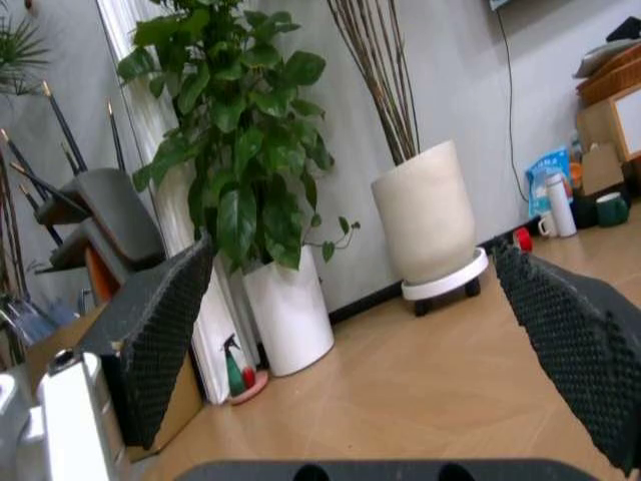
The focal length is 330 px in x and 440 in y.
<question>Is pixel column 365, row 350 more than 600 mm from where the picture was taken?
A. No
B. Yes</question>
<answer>B</answer>
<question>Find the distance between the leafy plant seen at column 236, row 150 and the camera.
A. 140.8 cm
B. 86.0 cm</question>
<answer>A</answer>
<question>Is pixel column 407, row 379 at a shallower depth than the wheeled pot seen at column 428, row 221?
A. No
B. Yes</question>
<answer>B</answer>
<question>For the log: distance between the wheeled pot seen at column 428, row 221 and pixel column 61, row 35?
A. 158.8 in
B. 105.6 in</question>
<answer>B</answer>
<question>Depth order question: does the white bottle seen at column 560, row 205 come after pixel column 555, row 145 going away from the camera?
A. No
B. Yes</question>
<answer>A</answer>
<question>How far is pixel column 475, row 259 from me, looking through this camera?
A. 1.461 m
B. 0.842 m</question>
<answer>A</answer>
